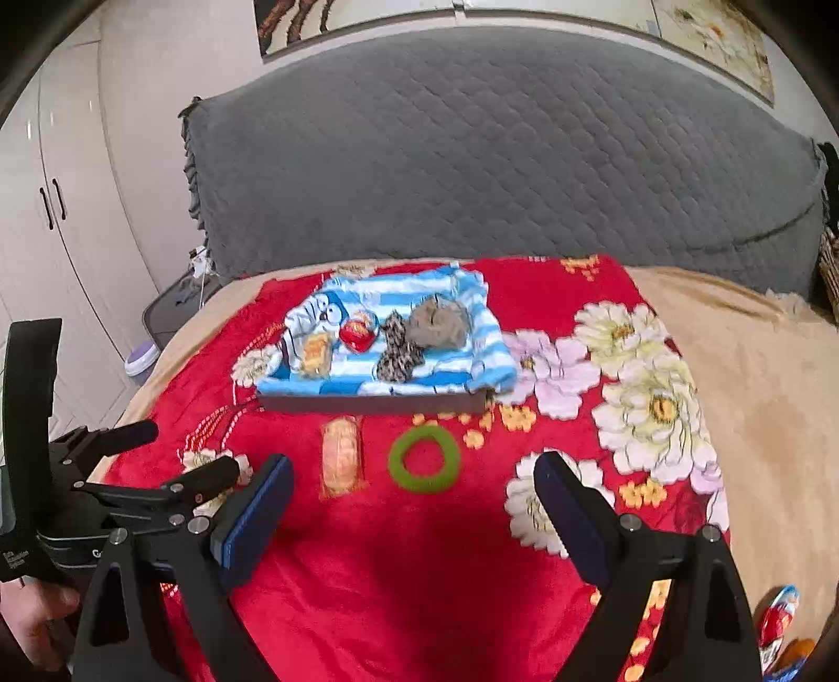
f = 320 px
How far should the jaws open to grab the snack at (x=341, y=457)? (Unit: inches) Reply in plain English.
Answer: For the snack at (x=341, y=457), the width is 1.6in.
